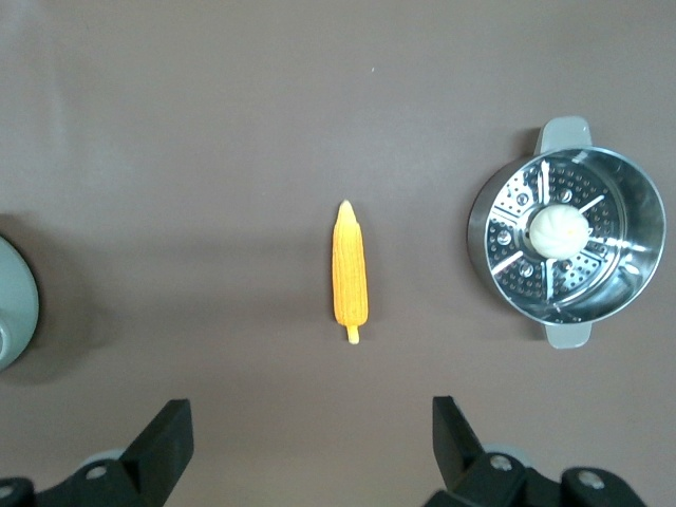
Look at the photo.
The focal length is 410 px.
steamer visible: Yes.
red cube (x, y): Not visible.
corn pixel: (351, 279)
